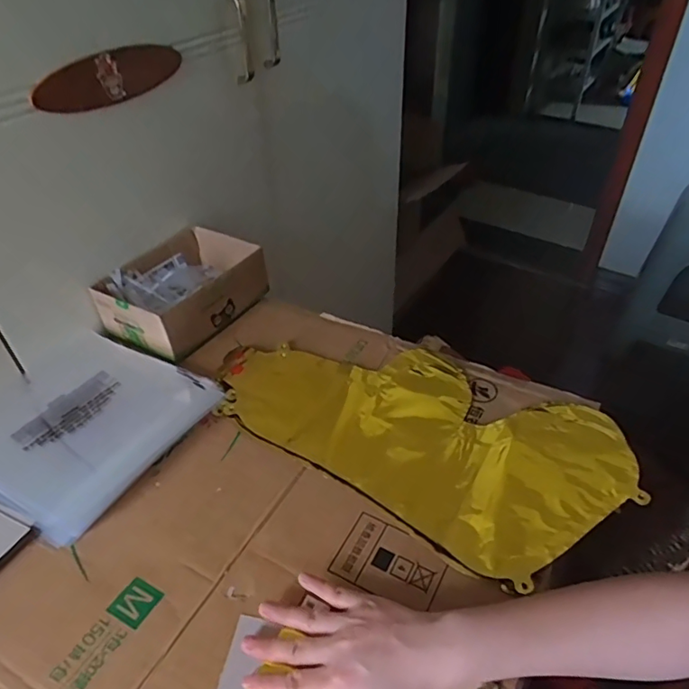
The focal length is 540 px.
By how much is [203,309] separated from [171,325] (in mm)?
48

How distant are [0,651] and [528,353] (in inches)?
77.94

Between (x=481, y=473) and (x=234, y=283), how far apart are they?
392mm

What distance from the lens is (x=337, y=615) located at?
404 mm

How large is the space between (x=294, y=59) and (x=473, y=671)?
130.0 cm

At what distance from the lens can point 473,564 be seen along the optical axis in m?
0.46

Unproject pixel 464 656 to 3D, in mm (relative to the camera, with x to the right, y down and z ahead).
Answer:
(84, 219, 361)

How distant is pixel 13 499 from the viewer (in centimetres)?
50.6

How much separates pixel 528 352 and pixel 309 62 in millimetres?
1342

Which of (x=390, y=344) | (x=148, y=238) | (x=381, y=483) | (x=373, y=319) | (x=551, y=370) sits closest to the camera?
(x=381, y=483)

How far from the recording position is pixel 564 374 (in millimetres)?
2070

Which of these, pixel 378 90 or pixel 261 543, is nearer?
pixel 261 543

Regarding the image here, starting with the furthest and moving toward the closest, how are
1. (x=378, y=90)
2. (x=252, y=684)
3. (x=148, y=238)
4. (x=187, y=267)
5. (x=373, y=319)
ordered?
(x=373, y=319) → (x=378, y=90) → (x=148, y=238) → (x=187, y=267) → (x=252, y=684)

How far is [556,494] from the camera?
508 millimetres

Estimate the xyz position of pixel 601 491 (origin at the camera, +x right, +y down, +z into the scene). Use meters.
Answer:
(0.254, 0.145, 0.512)

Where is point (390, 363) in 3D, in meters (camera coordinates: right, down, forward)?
(0.056, 0.025, 0.650)

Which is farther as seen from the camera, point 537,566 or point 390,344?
point 390,344

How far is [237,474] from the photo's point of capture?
1.752 feet

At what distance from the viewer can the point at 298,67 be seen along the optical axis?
1303mm

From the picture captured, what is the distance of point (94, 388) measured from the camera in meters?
0.62

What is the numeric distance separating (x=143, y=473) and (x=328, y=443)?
18.9 centimetres

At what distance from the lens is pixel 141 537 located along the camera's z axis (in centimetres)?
48.3

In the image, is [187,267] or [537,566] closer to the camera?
[537,566]
